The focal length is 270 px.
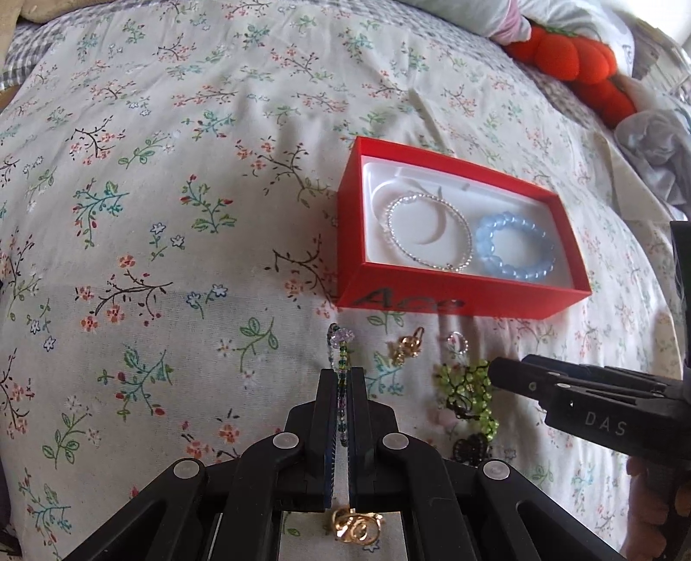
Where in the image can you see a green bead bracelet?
(467, 392)

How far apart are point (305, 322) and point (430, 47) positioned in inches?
17.17

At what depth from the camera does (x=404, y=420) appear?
0.577ft

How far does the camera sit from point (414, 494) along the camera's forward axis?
59 mm

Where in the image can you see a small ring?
(458, 343)

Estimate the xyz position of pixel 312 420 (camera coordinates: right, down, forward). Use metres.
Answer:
(-0.010, 0.040, 0.091)

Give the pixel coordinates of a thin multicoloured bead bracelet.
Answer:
[341,345]

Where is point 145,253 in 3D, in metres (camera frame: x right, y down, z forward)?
(-0.125, -0.023, 0.167)

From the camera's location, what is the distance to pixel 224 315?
0.169m

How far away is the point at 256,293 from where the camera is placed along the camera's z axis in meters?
0.180

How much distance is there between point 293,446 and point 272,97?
0.301 m

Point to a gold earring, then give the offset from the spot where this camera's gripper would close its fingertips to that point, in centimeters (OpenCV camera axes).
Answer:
(408,347), offset (4.0, 0.2, 6.7)

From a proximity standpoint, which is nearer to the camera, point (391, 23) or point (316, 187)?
point (316, 187)

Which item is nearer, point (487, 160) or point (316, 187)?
point (316, 187)

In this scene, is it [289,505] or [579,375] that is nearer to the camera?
[289,505]

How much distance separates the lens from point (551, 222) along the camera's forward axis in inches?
8.56

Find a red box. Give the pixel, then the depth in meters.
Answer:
(458, 297), 0.185 meters

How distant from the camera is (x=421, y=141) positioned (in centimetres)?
29.2

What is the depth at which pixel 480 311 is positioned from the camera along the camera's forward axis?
20.8 cm

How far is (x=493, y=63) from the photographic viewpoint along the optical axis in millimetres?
404

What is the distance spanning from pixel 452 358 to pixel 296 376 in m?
0.106

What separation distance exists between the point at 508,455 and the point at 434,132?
0.319 m

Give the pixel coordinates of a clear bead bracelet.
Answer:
(428,237)
